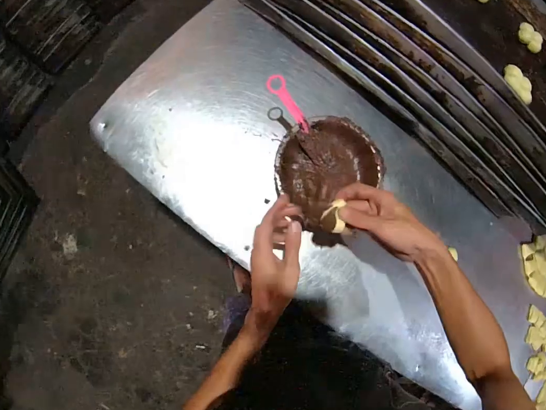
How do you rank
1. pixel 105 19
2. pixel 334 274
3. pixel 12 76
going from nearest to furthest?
pixel 334 274 → pixel 12 76 → pixel 105 19

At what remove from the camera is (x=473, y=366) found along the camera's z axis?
1.103ft

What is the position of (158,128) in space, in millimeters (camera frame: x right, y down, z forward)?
(-213, -141, 558)

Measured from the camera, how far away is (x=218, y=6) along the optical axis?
59.9 cm

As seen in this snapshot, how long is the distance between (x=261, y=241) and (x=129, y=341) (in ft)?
4.05

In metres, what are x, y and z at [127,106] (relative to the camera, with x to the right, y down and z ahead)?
(-0.287, -0.192, 0.562)

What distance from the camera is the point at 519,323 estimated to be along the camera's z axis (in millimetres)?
576

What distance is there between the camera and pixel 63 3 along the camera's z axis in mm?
1109

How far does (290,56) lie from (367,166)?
27.2 centimetres

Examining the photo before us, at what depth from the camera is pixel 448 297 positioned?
36.5cm

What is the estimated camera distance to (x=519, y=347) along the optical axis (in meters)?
0.57

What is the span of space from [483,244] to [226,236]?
1.780 ft

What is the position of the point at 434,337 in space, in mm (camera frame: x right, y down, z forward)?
(325, 270, 554)

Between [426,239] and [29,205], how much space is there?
5.438 ft

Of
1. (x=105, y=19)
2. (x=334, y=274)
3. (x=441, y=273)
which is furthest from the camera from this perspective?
(x=105, y=19)

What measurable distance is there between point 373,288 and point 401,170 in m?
0.24

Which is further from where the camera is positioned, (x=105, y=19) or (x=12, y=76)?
(x=105, y=19)

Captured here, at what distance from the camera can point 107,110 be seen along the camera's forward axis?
556 mm

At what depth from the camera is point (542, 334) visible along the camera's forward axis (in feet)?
1.88

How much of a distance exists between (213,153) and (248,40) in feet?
0.84

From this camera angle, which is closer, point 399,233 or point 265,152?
point 399,233

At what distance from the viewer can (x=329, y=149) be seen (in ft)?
1.77
